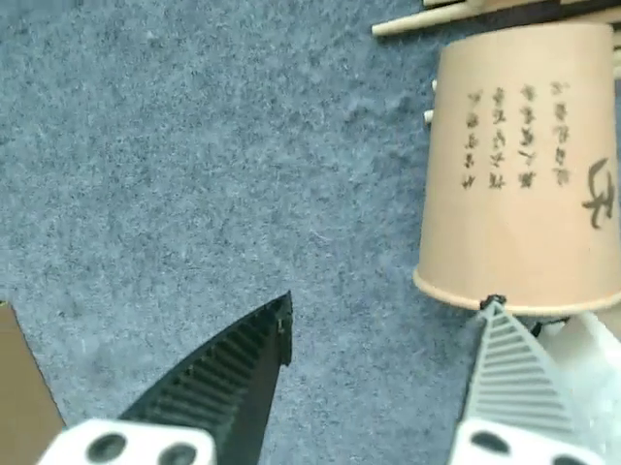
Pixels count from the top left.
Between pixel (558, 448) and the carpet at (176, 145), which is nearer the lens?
It's pixel (558, 448).
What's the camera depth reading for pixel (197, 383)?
Roughly 9.3 centimetres.
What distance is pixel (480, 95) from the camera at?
Pixel (480, 95) sits about 14.3 centimetres away.
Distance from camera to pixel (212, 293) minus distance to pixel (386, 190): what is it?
About 4.5 centimetres further away.
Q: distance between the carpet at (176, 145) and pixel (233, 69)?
Straight line: 5.1 centimetres.
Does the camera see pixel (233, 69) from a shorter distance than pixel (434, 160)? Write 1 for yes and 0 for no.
0
